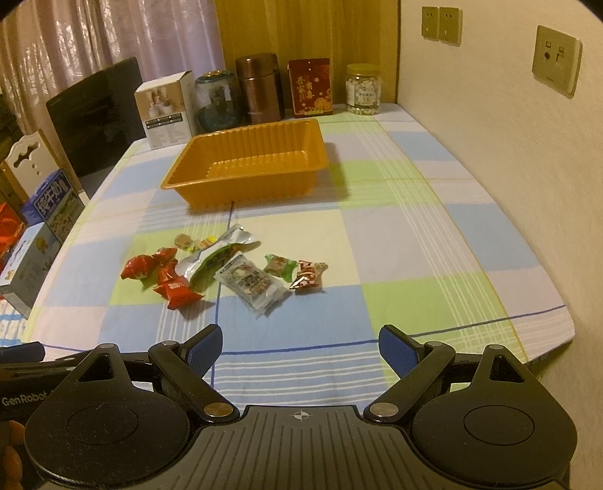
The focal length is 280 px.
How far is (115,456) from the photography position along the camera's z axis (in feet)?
0.115

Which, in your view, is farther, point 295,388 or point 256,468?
point 295,388

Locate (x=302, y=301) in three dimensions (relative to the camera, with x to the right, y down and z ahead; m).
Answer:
(0.001, 0.047, 0.322)

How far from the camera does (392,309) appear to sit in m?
0.304

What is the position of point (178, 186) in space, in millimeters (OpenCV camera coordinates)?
(-194, -117, 403)

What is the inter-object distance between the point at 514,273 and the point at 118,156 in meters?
1.186

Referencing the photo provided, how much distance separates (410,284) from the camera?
1.060 ft

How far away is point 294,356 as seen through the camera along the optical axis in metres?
0.278

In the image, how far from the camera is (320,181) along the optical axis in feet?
1.585

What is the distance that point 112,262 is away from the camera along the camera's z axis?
1.284 feet

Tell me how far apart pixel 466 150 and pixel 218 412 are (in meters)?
0.622

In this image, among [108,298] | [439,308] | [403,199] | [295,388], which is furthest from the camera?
[403,199]

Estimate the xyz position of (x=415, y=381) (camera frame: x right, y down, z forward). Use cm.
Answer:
(3.1, 3.3, 6.7)

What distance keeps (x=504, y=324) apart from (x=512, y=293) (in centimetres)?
5.4

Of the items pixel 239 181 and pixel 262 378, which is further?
pixel 239 181

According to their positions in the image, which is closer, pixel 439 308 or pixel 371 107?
pixel 439 308

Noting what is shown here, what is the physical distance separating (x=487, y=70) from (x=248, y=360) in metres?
0.593

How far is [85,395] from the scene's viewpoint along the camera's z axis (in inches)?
1.95

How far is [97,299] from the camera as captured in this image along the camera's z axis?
1.118 feet

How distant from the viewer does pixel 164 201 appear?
1.611ft

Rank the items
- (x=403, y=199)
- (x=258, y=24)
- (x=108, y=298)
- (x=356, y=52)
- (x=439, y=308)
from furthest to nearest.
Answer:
1. (x=356, y=52)
2. (x=258, y=24)
3. (x=403, y=199)
4. (x=108, y=298)
5. (x=439, y=308)

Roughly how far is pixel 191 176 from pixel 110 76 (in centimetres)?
64.2

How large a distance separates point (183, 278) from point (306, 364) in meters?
0.197
